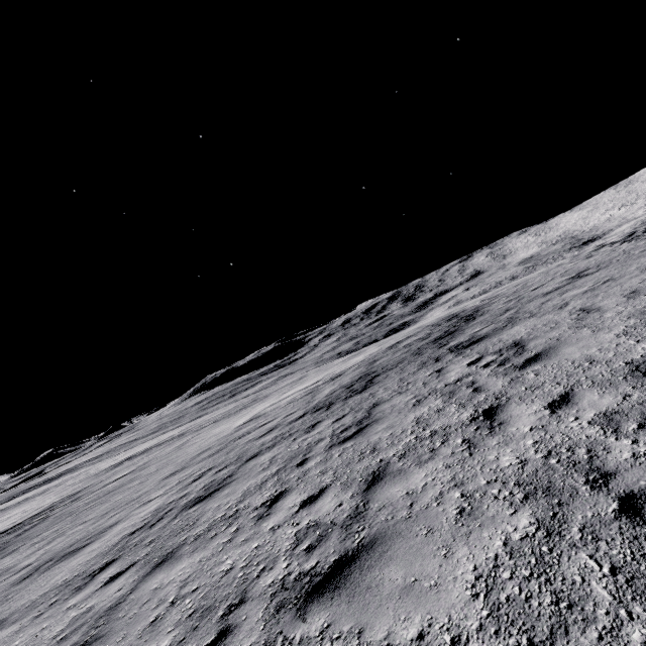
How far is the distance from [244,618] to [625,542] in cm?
362

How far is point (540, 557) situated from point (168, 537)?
6920 mm

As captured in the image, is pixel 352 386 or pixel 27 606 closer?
pixel 27 606

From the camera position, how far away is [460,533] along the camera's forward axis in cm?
323

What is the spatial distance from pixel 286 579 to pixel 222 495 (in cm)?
455

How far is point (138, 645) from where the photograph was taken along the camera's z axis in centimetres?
382

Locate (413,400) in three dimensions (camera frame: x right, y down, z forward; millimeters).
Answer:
(2230, 1906, 7973)

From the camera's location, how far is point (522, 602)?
7.76 feet

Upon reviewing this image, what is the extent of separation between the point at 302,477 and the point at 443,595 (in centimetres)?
410

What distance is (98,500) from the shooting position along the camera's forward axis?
1458 cm

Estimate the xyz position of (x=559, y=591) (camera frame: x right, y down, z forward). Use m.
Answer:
(1.70, 1.93, 2.32)

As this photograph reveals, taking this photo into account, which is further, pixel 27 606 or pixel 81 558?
pixel 81 558

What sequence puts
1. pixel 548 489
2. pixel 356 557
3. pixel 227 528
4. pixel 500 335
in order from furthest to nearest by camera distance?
pixel 500 335
pixel 227 528
pixel 356 557
pixel 548 489

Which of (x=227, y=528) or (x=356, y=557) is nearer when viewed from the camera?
(x=356, y=557)

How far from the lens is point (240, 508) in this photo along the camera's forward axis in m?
6.41

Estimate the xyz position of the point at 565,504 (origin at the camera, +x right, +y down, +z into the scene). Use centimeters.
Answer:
(226, 168, 300)

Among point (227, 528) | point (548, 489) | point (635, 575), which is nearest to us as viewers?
point (635, 575)

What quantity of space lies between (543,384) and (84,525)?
14.6m

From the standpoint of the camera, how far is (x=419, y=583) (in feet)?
9.52

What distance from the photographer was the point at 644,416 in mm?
3652

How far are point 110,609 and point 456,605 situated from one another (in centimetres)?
538

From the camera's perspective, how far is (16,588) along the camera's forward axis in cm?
802

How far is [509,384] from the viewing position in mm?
6246
